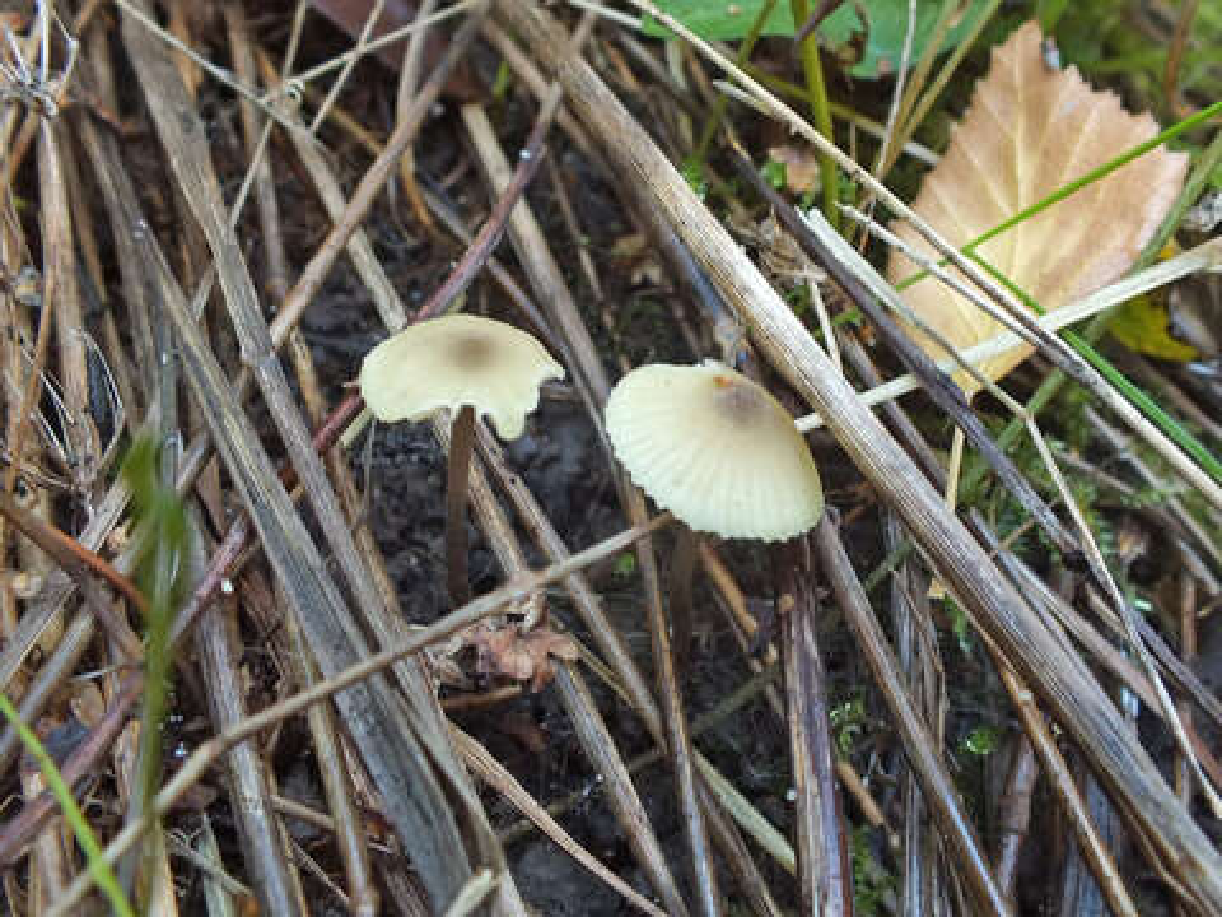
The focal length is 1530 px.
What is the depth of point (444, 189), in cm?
18.6
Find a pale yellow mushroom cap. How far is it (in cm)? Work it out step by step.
Position in the image: (714, 452)
Edges: (614, 388), (818, 518)
Apparent size = √((818 - 614)² + (518 - 388)²) = 242 px
True size ≈ 2.2 cm
Distance from the camera = focal length · true size / apparent size = 1530 · 2.2 / 242 = 13.9 cm
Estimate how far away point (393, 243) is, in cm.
18.2
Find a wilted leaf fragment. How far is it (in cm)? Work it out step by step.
Position in the image: (1024, 171)
Edges: (938, 355), (1098, 92)
Apparent size = √((1098 - 938)² + (355 - 92)²) = 308 px
True size ≈ 3.4 cm
Distance from the camera = focal length · true size / apparent size = 1530 · 3.4 / 308 = 16.9 cm
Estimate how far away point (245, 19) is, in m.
0.189
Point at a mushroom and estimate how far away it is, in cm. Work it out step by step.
Position in the image: (459, 390)
Edges: (456, 604), (459, 317)
Apparent size = √((459 - 456)² + (604 - 317)²) = 287 px
True size ≈ 2.6 cm
Distance from the camera = focal length · true size / apparent size = 1530 · 2.6 / 287 = 13.9 cm
